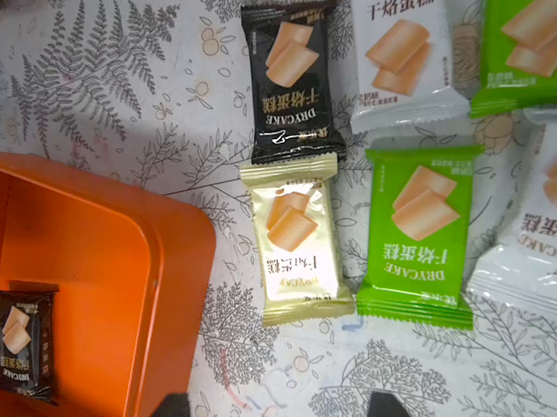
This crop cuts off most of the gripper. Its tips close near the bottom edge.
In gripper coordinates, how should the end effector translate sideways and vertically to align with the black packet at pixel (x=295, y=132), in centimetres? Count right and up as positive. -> [0.8, 3.7]
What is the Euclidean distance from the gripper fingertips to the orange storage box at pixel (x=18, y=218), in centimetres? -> 27.7
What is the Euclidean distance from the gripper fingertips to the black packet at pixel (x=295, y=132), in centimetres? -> 13.0
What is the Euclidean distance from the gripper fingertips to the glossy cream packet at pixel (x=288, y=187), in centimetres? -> 11.1
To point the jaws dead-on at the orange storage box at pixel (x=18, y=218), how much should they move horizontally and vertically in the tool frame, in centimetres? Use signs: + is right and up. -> [-20.4, -4.3]
